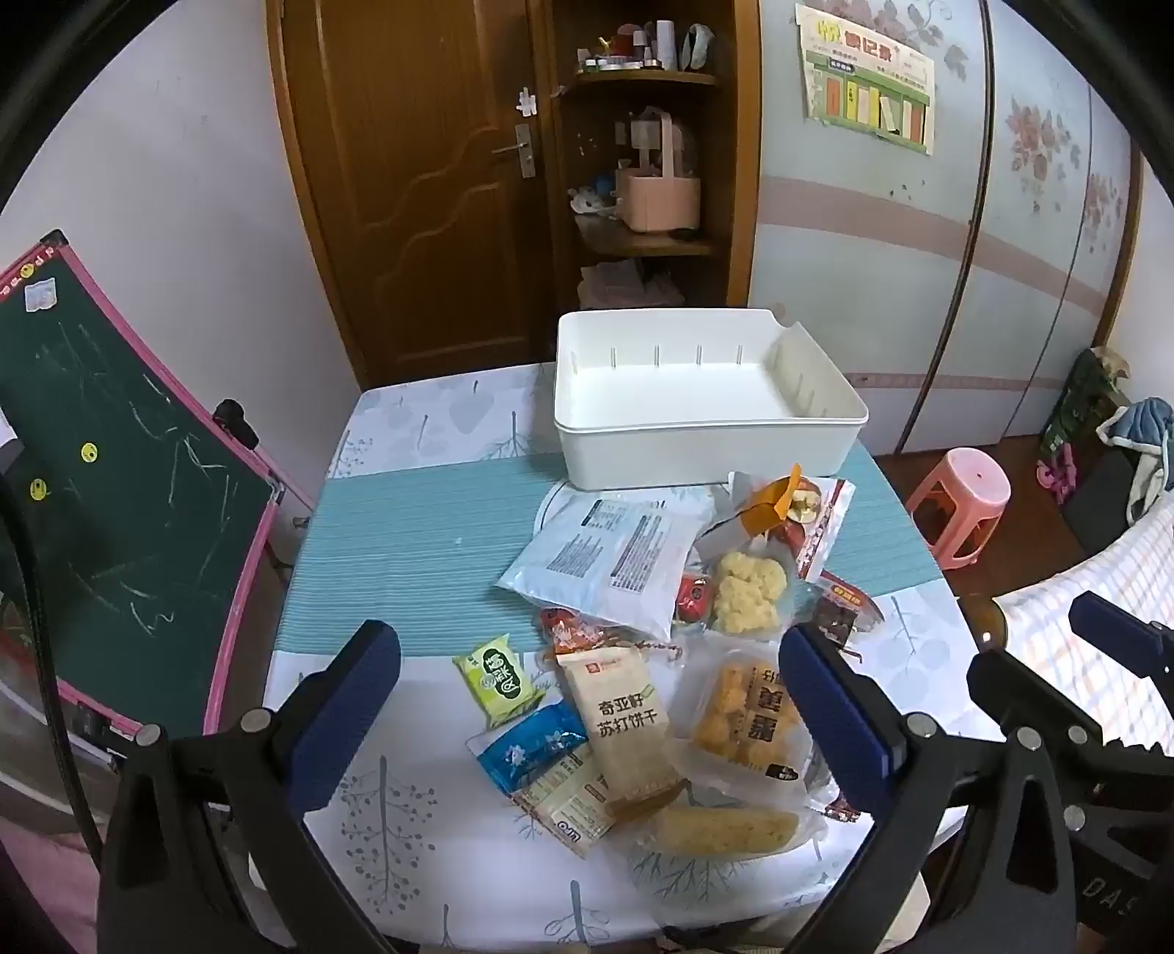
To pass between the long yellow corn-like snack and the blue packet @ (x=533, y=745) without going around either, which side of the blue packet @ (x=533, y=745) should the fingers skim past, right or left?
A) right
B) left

A

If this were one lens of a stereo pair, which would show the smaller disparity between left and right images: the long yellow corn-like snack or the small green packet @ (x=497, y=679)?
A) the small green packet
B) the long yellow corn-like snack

A

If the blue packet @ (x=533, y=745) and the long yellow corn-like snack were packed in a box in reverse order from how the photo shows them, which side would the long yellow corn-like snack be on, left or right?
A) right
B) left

B

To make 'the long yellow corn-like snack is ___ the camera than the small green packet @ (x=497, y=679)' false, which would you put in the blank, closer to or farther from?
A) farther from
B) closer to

A

